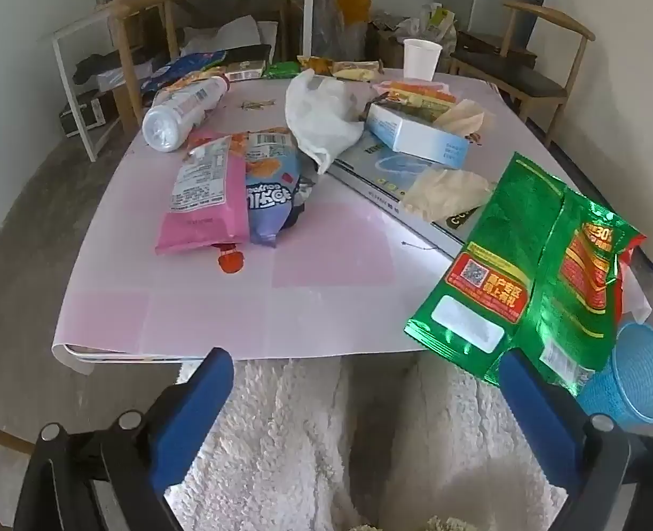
Question: How much further from the camera does the spot at (236, 154) appear to be than the spot at (323, 486)? Roughly is fine.
Answer: About 86 mm

Question: As seen in the photo, which lies farther from the camera: the spot at (383, 265) or the spot at (535, 28)?
Answer: The spot at (535, 28)

Question: Distance of the spot at (302, 203) from the lens? Roughly is fine.
Answer: About 289 mm

